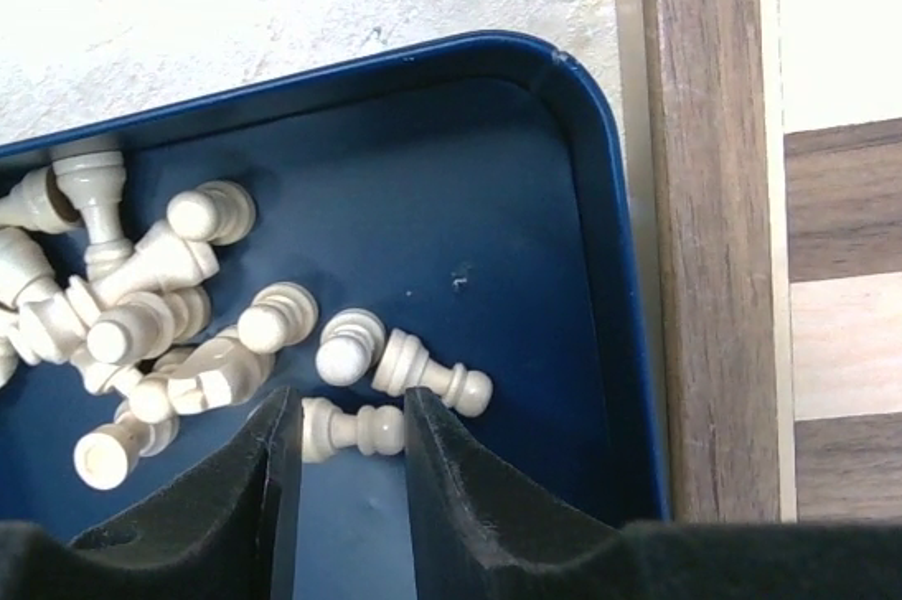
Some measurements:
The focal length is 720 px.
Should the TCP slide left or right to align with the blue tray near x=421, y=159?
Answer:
Right.
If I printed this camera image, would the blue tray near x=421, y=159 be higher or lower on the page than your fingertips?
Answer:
Higher.
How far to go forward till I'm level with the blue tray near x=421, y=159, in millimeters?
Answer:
About 56 mm.
